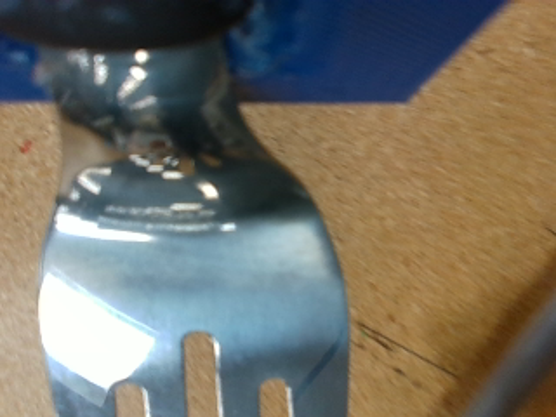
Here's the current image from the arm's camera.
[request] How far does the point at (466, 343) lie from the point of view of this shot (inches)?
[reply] 10.3 inches.
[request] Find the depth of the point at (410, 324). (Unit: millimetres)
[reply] 256 millimetres.
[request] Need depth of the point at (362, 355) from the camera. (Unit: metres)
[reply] 0.258 metres.
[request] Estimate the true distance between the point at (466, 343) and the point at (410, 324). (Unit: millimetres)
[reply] 31 millimetres.
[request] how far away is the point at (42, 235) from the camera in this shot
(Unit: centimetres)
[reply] 22.4 centimetres.
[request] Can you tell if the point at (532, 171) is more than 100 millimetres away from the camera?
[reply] Yes.
